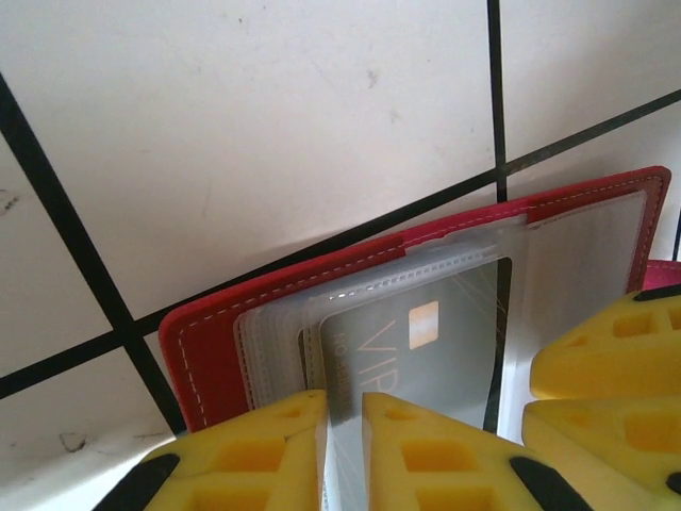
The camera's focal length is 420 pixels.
For alignment with the red wallet, the direction of travel is right.
The red card holder seen at [197, 332] lies to the gripper's left.
In the gripper's camera frame, the direction toward the red wallet is up.
To be level with the red wallet, the gripper must still advance 5 centimeters.
